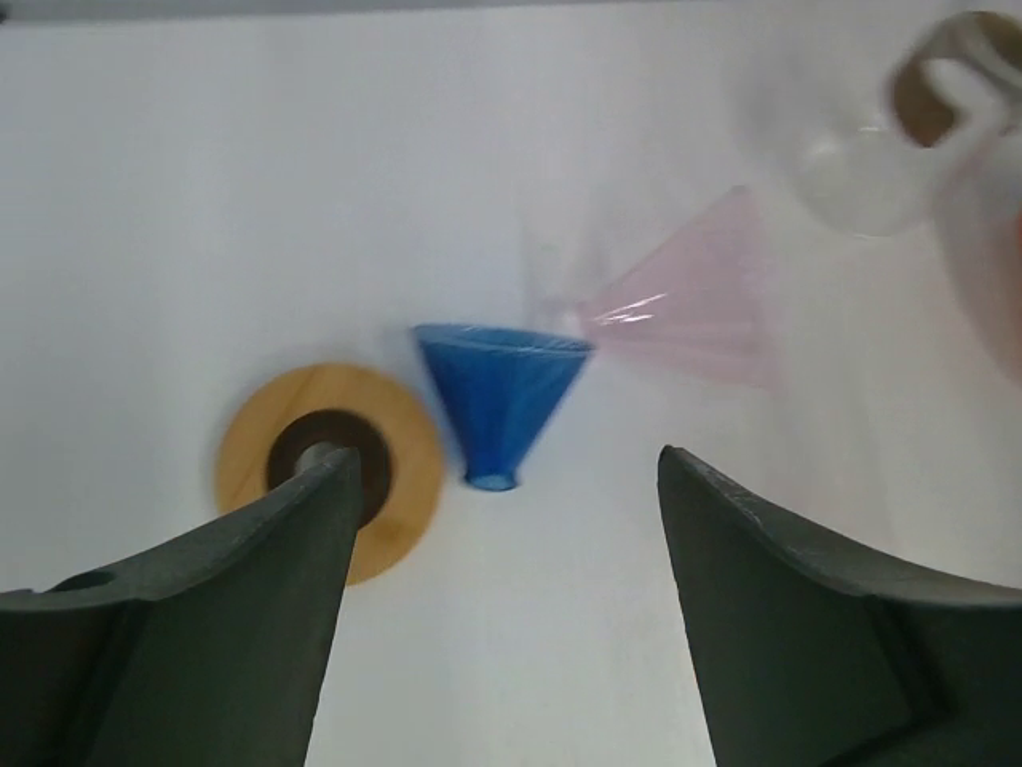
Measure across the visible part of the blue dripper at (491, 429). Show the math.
True size: about 9.4 cm
Endpoints: (484, 490), (504, 330)
Size in the image = sqrt((504 - 484)^2 + (490 - 330)^2) = 161 px
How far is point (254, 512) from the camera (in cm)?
10.4
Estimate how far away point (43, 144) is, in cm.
37.4
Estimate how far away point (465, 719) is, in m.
0.32
